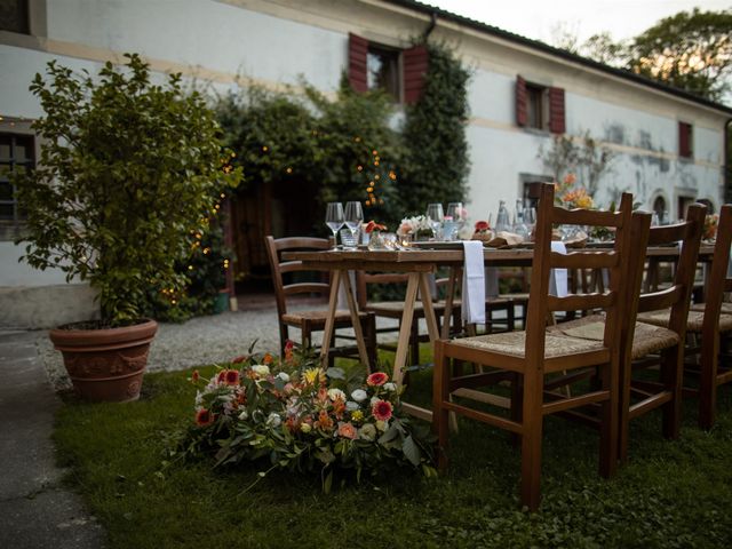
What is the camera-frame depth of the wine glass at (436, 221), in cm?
320.9
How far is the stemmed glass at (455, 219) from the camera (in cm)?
331.4
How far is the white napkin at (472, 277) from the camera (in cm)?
251.4
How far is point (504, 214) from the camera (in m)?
3.527
